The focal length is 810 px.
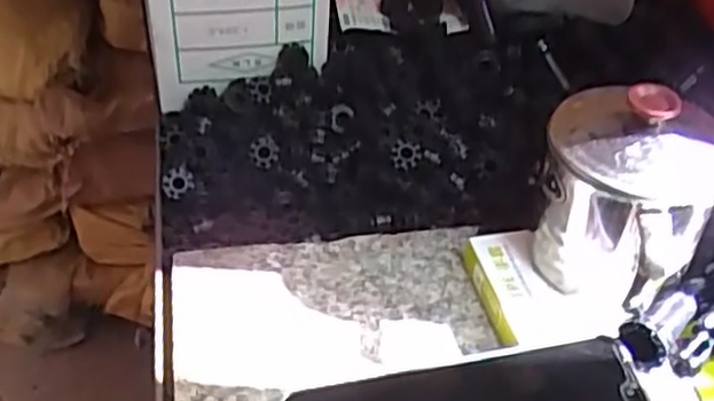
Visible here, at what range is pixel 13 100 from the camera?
1.077m

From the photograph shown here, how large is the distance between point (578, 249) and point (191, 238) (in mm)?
221

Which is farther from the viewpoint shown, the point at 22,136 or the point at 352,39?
the point at 22,136

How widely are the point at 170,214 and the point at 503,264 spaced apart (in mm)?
202

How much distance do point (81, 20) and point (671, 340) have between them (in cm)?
90.0

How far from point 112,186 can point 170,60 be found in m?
0.804

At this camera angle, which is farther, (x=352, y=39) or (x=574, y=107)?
(x=352, y=39)

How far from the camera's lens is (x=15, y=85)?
41.50 inches

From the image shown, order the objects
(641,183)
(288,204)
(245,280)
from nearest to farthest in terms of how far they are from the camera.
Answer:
(641,183), (245,280), (288,204)

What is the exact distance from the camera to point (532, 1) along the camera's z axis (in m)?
0.542

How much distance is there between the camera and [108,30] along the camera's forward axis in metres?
1.104

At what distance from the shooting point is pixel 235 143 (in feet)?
1.685

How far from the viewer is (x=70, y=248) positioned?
137.2cm

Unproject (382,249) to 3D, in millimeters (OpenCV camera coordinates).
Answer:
(14, 28, 460)

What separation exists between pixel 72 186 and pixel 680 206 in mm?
1072

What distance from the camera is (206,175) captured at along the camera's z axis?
1.670ft

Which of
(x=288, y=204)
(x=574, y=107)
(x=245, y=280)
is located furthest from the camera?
(x=288, y=204)

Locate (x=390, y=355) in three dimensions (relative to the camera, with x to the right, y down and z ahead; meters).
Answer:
(0.016, 0.077, 0.401)

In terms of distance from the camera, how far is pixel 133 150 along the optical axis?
122.0 centimetres

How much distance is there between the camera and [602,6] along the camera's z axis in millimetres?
552

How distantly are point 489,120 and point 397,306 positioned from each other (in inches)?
5.60

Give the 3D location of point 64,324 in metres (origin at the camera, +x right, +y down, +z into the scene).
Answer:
(-0.515, 0.219, 1.408)
